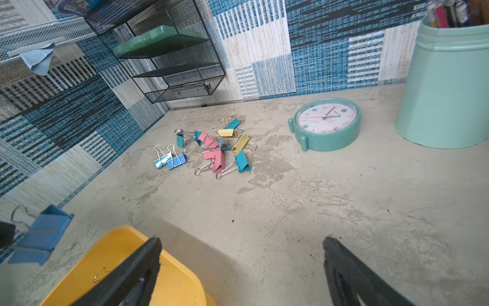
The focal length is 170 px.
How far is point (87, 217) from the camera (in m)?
0.452
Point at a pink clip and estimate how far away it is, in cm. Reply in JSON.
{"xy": [207, 140], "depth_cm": 46.3}
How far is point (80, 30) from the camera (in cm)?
57.1
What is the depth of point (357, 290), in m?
0.069
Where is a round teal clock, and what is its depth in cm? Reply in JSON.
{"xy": [325, 122], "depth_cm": 34.6}
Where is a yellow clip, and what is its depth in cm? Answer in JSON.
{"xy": [243, 139], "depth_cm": 44.0}
